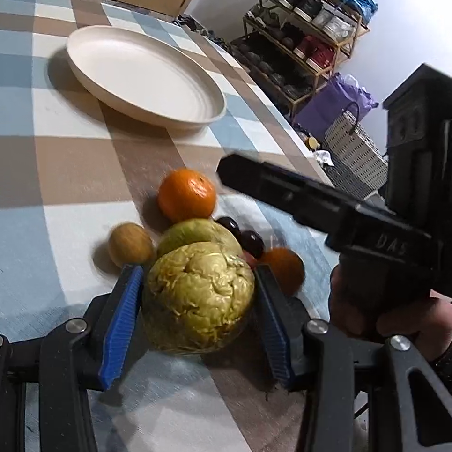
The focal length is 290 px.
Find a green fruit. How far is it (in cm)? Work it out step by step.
Location: (192, 231)
Edges: (160, 239), (234, 236)
Size in pixels = sqrt((234 - 160)^2 + (239 - 236)^2) = 74 px
True size ≈ 4.8 cm
Depth = focal length * true size / size in pixels = 290 * 4.8 / 74 = 18.8 cm
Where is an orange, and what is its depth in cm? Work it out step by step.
Location: (187, 195)
Edges: (157, 198), (215, 190)
Size in pixels = sqrt((215 - 157)^2 + (198 - 190)^2) = 59 px
True size ≈ 4.6 cm
Depth = focal length * true size / size in pixels = 290 * 4.6 / 59 = 22.6 cm
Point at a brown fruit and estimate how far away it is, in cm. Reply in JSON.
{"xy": [129, 243], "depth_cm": 17.3}
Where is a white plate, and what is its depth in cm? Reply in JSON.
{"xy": [145, 78], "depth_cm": 35.9}
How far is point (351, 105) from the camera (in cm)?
140.0
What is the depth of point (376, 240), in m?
0.100
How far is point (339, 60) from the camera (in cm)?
162.8
